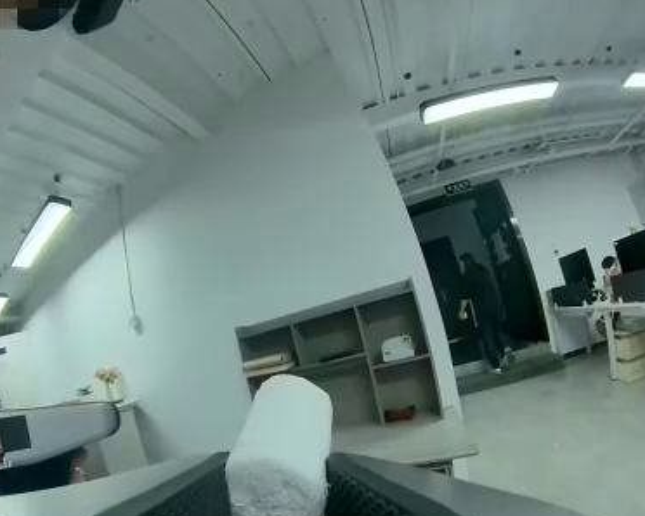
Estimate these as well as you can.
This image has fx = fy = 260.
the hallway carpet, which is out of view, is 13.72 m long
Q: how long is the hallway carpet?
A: 13.72 m
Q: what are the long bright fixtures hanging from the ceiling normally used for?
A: lighting up the room
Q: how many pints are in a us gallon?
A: 8 pints
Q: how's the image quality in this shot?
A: it's a bit soft and grainy, with a wide-angle bend to the lines.
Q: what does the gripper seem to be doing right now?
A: it seems to be holding a white roll-shaped object between its jaws.
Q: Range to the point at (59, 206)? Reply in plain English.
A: 1.34m from the camera.
